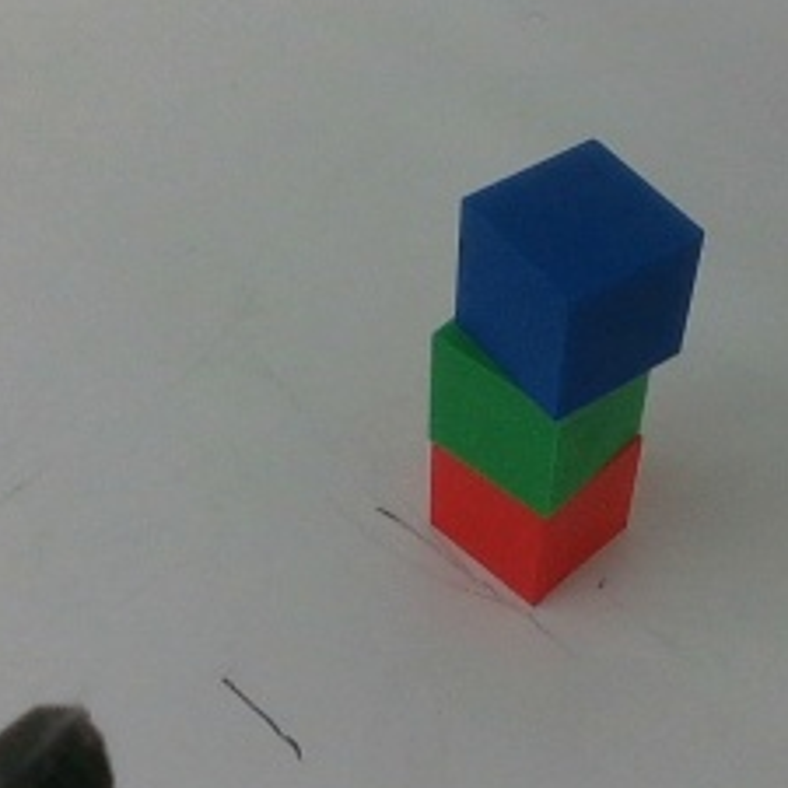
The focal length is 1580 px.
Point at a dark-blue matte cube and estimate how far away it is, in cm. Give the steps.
Pixel: (579, 250)
Opposite edges: (468, 331), (685, 217)
Span in the image = √((685 − 468)² + (331 − 217)²) = 245 px
Physical span ≈ 7.2 cm
Depth = focal length × physical span / span in the image = 1580 × 7.2 / 245 = 46.4 cm
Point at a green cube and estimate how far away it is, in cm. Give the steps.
Pixel: (541, 450)
Opposite edges: (431, 400), (617, 451)
Span in the image = √((617 − 431)² + (451 − 400)²) = 193 px
Physical span ≈ 6.1 cm
Depth = focal length × physical span / span in the image = 1580 × 6.1 / 193 = 49.9 cm
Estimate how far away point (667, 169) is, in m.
0.690
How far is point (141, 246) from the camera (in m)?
0.635
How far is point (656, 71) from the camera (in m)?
0.737
